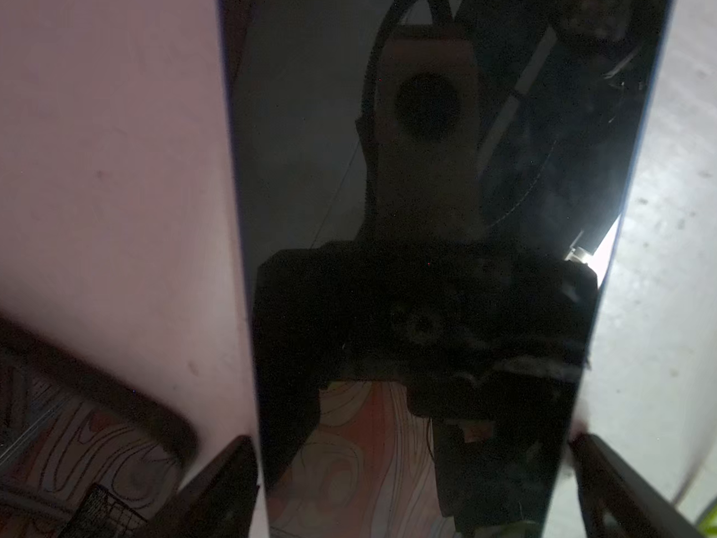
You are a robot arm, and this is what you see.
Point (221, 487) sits 3.4 inches from the camera.
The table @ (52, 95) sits 3.1 inches from the camera.
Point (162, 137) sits 3.1 inches from the camera.
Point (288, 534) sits 3.9 inches from the camera.
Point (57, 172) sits 3.3 inches from the camera.
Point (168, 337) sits 3.7 inches from the camera.
